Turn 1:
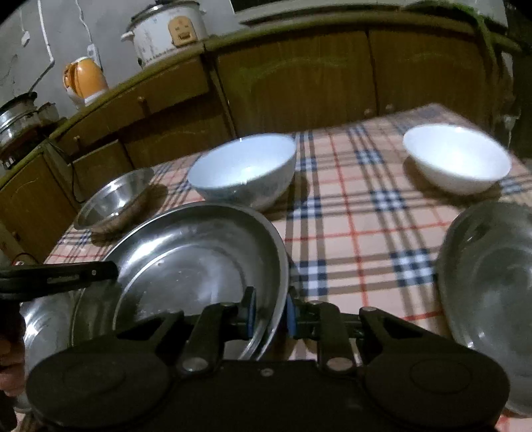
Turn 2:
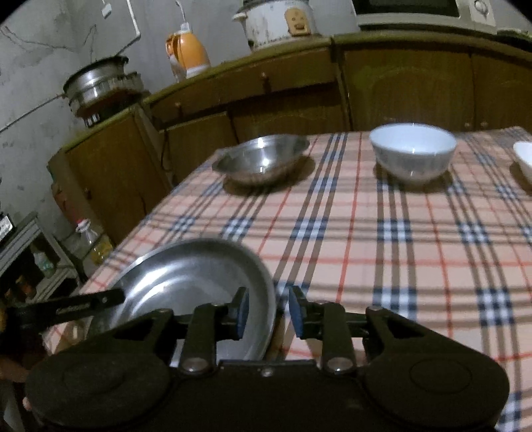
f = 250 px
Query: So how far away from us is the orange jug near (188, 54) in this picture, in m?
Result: approx. 0.721 m
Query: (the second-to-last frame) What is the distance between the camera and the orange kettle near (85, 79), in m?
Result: approx. 0.590 m
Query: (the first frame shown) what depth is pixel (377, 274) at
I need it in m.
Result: approx. 0.187 m
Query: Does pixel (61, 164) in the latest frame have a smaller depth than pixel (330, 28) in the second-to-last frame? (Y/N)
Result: N
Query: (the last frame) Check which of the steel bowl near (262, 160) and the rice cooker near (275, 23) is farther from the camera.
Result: the rice cooker
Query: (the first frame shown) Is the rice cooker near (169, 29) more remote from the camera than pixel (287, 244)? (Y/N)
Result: Y
